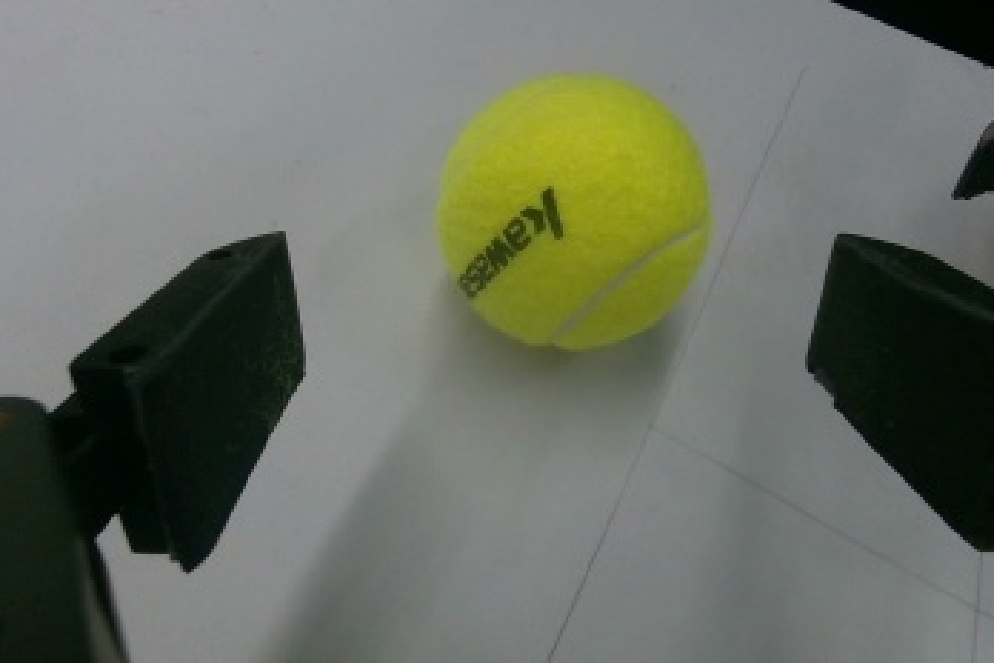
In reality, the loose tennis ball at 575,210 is 6 cm wide.
